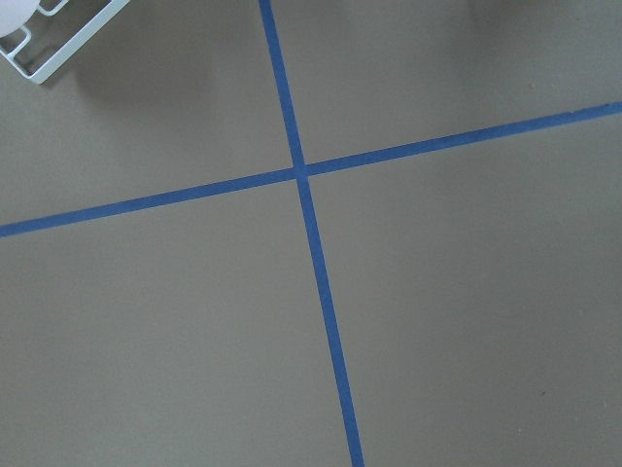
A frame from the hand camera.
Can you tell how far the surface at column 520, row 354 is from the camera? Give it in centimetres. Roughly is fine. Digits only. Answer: 37
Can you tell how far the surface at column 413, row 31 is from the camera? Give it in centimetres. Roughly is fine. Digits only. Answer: 38
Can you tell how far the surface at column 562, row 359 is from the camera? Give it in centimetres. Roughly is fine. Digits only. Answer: 37
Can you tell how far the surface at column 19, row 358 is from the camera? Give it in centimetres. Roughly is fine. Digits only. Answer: 38
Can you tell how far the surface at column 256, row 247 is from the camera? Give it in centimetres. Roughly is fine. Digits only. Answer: 38
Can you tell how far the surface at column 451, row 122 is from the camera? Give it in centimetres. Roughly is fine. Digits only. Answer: 38
